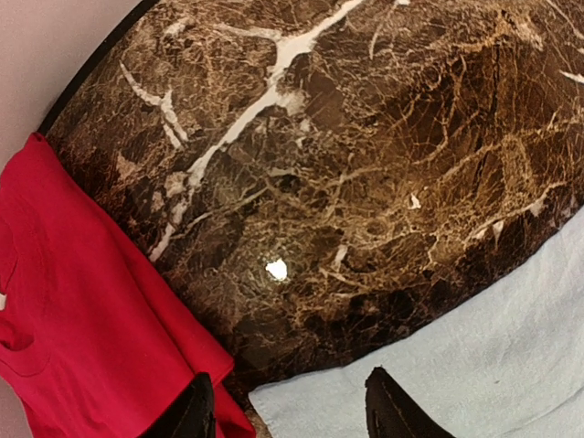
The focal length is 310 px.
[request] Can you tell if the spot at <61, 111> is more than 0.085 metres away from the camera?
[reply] Yes.
